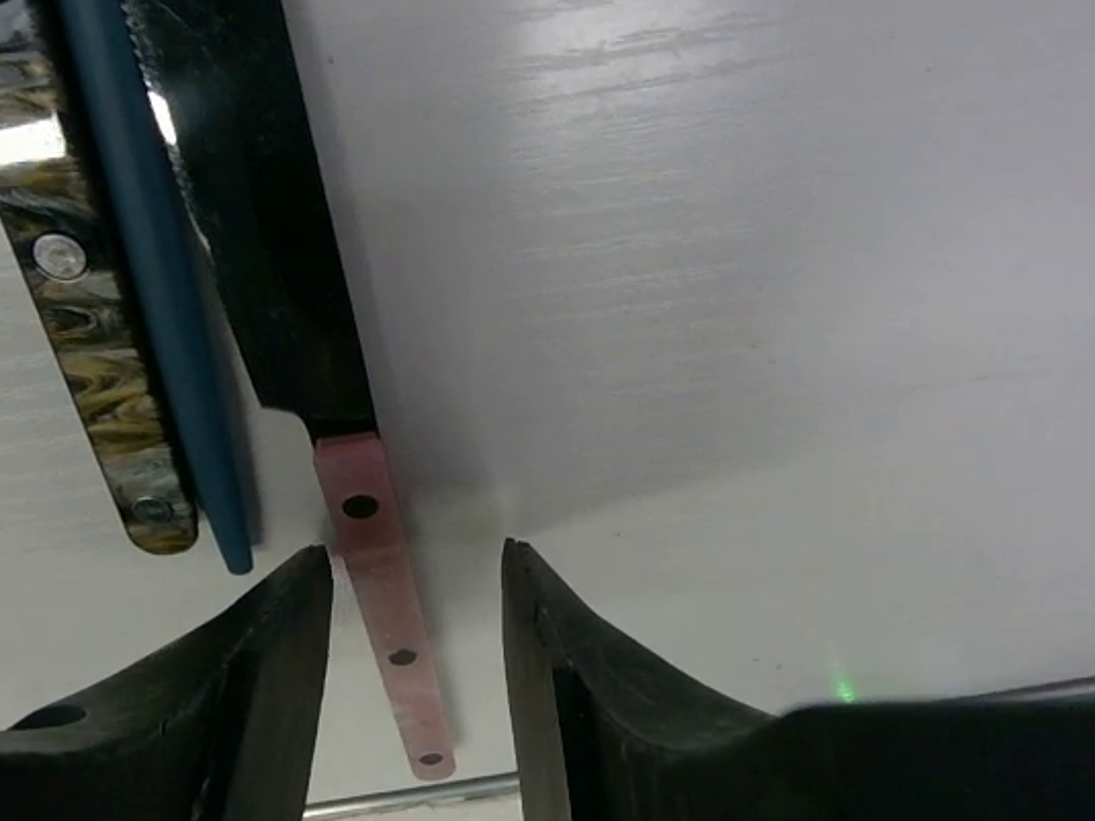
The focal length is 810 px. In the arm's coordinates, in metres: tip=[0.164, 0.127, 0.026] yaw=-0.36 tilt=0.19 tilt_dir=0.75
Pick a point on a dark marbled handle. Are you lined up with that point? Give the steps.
Dark marbled handle: at (74, 283)
Going straight down, the gripper lands at: (414, 545)
Offset right in the picture: about -0.042 m
Offset up in the picture: about 0.061 m
Picture right, in the arm's axes = (cos(yaw), sin(yaw)) = (cos(-0.36), sin(-0.36)) = (0.936, -0.352)
Picture up, in the arm's axes = (-sin(yaw), cos(yaw)) = (0.352, 0.936)
Move = offset right * picture right + offset up * picture up = -0.042 * (0.936, -0.352) + 0.061 * (0.352, 0.936) = (-0.018, 0.072) m
New position = tip + move = (0.164, 0.127) + (-0.018, 0.072) = (0.146, 0.199) m
Distance to move = sqrt((-0.018)^2 + 0.072^2) = 0.074 m
Lined up (within 0.02 m)? 0.074 >= 0.02, so no
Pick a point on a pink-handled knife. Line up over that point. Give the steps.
Pink-handled knife: at (275, 263)
Going straight down, the gripper lands at: (414, 545)
Offset right in the picture: about -0.016 m
Offset up in the picture: about 0.060 m
Picture right, in the arm's axes = (cos(yaw), sin(yaw)) = (cos(-0.36), sin(-0.36)) = (0.936, -0.352)
Picture up, in the arm's axes = (-sin(yaw), cos(yaw)) = (0.352, 0.936)
Move = offset right * picture right + offset up * picture up = -0.016 * (0.936, -0.352) + 0.060 * (0.352, 0.936) = (0.006, 0.062) m
New position = tip + move = (0.164, 0.127) + (0.006, 0.062) = (0.170, 0.189) m
Distance to move = sqrt(0.006^2 + 0.062^2) = 0.062 m
Lined up before moving (within 0.02 m)? 0.062 >= 0.02, so no
